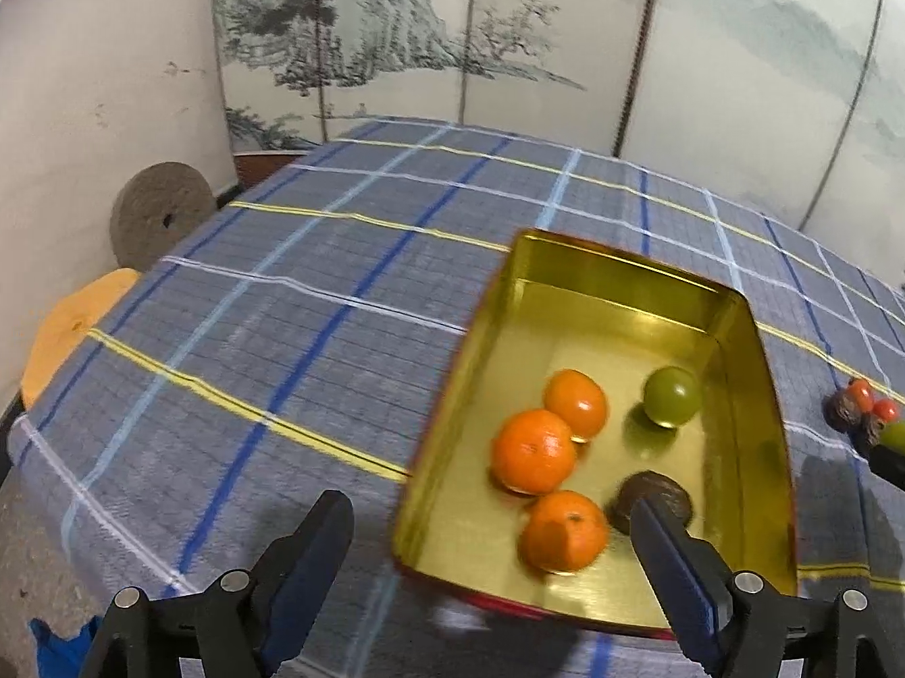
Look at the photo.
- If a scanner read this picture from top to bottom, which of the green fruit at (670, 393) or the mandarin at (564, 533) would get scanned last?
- The mandarin
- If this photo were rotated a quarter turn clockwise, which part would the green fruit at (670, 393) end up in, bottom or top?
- Bottom
